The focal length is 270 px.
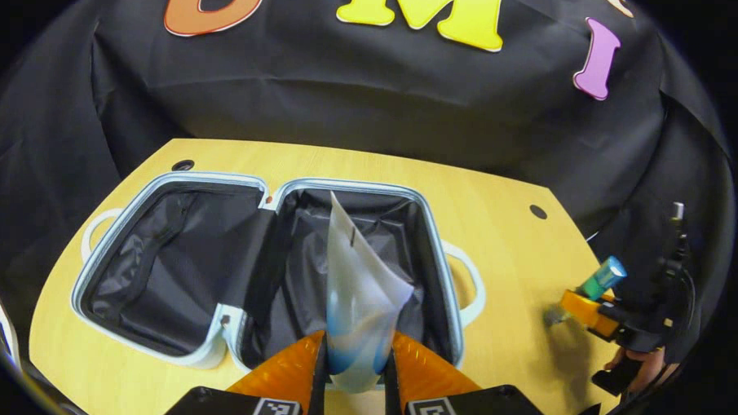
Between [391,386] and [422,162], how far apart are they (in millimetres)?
584

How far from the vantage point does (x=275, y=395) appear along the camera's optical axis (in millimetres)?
65

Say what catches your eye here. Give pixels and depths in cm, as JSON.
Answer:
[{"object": "table", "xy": [516, 251], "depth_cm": 41.4}, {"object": "tube", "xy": [354, 293], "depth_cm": 9.5}, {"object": "suitcase", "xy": [263, 267], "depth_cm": 24.8}]

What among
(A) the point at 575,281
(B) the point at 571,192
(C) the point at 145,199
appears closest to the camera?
(C) the point at 145,199

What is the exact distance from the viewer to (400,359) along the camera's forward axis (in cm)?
9.9

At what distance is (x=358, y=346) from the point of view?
3.87 inches

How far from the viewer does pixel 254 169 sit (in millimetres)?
489

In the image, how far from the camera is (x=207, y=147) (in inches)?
20.85

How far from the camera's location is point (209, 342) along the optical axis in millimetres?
156

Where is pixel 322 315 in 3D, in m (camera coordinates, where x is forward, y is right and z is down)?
(0.256, -0.050, 0.134)

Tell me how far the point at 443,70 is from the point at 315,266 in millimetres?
479

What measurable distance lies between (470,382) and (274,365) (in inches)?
3.31

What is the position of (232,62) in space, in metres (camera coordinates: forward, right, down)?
(0.421, -0.289, -0.365)

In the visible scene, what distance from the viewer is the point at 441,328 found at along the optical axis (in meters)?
0.230

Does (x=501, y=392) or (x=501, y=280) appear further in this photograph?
(x=501, y=280)

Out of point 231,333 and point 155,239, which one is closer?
point 231,333

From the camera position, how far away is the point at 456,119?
1.724 ft

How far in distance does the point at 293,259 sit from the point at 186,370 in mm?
208
